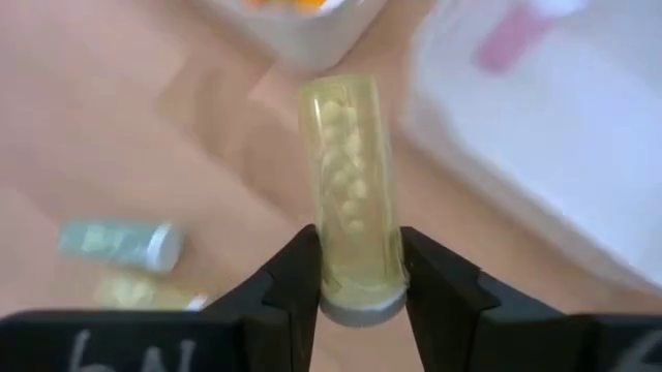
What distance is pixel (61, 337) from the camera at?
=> Roughly 3.4 centimetres
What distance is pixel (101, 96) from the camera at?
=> Roughly 21.9 centimetres
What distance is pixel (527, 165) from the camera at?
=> Roughly 20.7 centimetres
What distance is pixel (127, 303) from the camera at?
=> Roughly 20.0 centimetres
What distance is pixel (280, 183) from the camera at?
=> Roughly 20.9 centimetres
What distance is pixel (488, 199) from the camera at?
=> Roughly 20.6 centimetres
